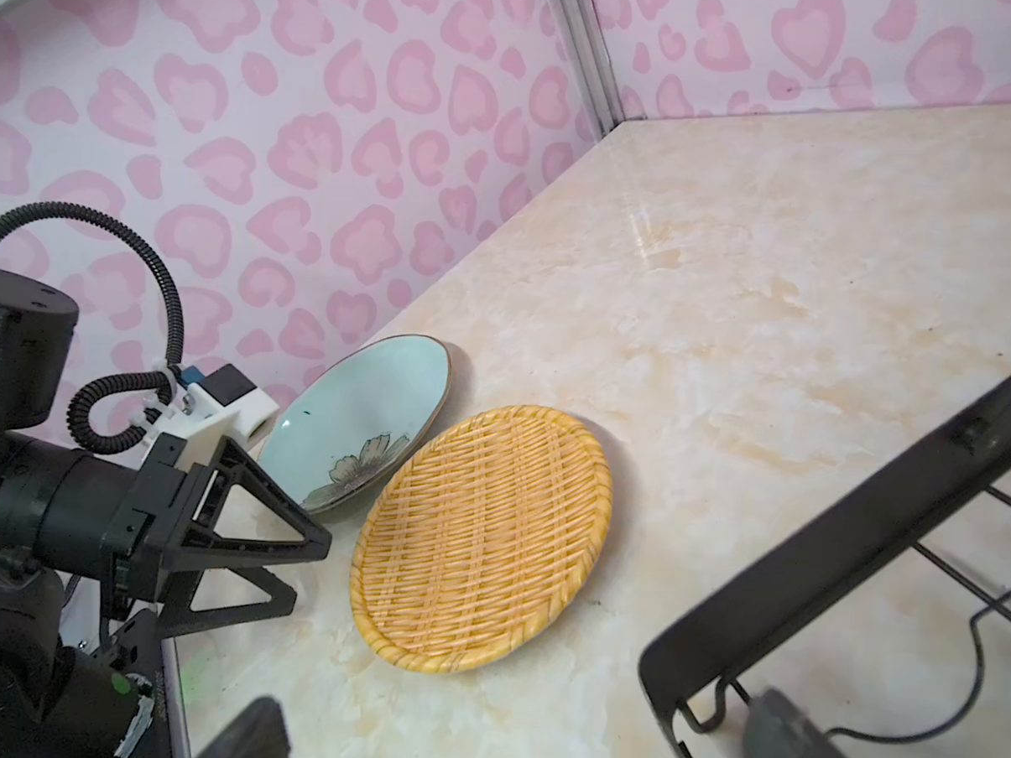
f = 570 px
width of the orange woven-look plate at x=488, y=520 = 0.172 metres
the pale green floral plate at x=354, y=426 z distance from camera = 0.511 metres
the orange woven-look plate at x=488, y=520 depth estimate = 0.364 metres
